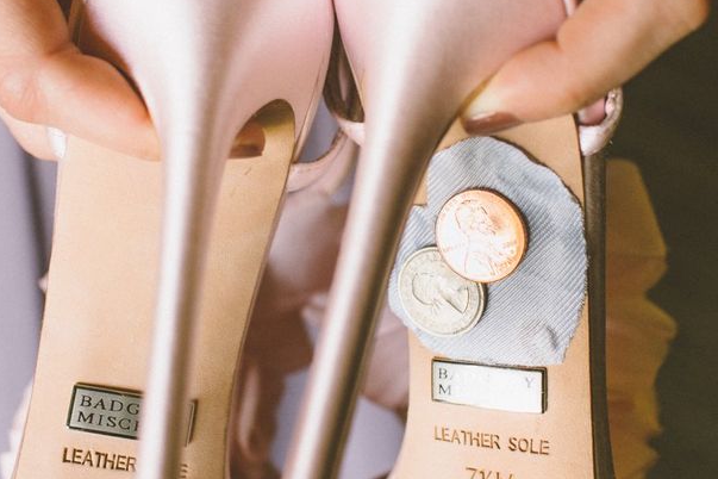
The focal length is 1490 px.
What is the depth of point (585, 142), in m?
0.295
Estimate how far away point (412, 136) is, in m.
0.253
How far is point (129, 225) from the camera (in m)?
0.302
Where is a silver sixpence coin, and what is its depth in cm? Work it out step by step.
Pixel: (437, 294)
Edges: (404, 262), (473, 325)
Apparent size = √((473 − 404)² + (325 − 262)²) = 93 px
Physical size ≈ 1.9 cm
Distance = focal length × physical size ÷ apparent size = 1490 × 1.9 ÷ 93 = 30.4 cm
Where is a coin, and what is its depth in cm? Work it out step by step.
Pixel: (480, 234)
Edges: (451, 198), (511, 274)
Apparent size = √((511 − 451)² + (274 − 198)²) = 97 px
Physical size ≈ 2.0 cm
Distance = focal length × physical size ÷ apparent size = 1490 × 2.0 ÷ 97 = 30.7 cm
